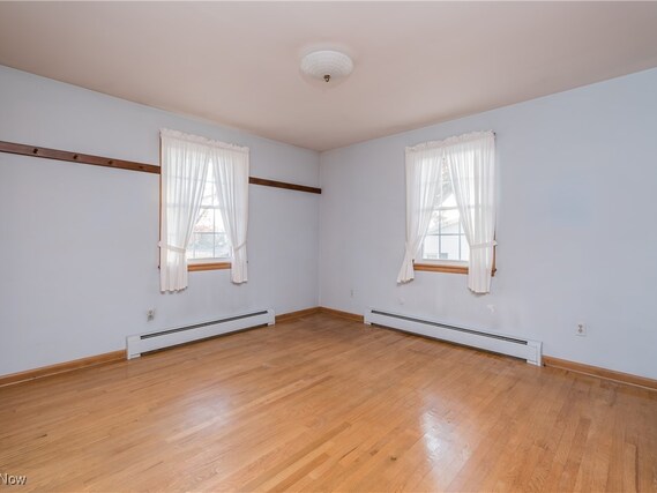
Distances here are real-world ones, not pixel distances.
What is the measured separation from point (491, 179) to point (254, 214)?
3.05 metres

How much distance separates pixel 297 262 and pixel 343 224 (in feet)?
3.15

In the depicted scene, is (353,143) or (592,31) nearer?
(592,31)

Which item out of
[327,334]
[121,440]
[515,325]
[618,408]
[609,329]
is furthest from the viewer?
[327,334]

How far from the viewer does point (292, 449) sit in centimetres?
193

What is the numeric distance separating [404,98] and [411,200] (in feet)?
4.38

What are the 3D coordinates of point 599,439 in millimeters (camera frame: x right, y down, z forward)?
(1716, 1220, 2028)

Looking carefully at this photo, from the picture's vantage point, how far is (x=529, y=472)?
5.69 feet

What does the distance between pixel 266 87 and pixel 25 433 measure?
3.19m

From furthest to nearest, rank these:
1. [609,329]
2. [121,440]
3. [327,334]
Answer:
[327,334] > [609,329] > [121,440]

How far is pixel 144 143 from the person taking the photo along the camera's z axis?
140 inches

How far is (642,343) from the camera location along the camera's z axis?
276cm

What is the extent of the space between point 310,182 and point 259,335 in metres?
2.56

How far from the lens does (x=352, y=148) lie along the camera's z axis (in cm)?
506

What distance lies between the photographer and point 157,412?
7.69 feet

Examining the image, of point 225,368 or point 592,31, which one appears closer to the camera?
point 592,31

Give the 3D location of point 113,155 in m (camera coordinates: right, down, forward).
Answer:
(-2.21, -0.94, 3.35)

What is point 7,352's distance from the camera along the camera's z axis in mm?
2781

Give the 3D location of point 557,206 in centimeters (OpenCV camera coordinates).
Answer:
(228, -40, 320)

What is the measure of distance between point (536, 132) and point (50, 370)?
17.2 ft

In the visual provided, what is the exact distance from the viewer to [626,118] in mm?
2837

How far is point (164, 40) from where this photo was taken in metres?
2.38

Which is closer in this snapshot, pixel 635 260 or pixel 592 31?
pixel 592 31
